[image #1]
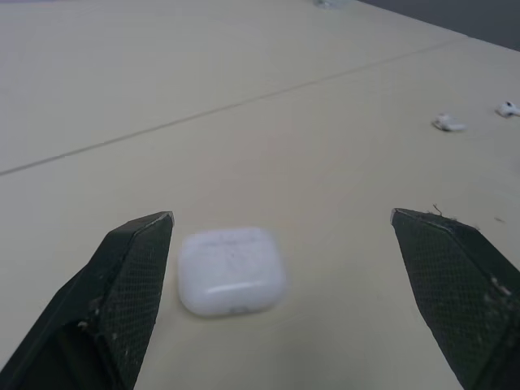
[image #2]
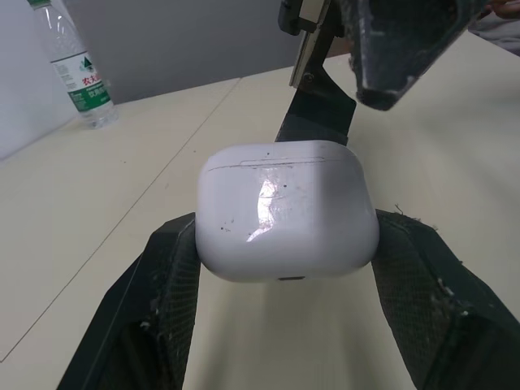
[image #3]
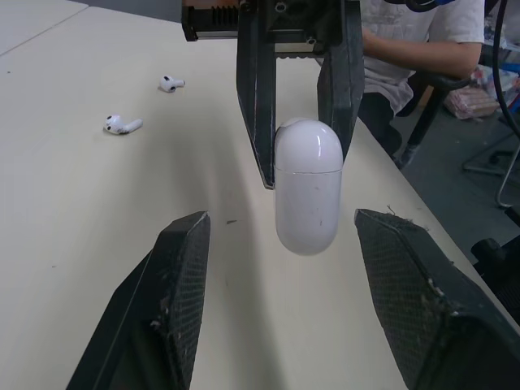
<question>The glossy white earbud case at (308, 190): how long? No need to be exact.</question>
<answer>4 centimetres.</answer>
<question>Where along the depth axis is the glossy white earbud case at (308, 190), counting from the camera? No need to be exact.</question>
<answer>9 centimetres.</answer>
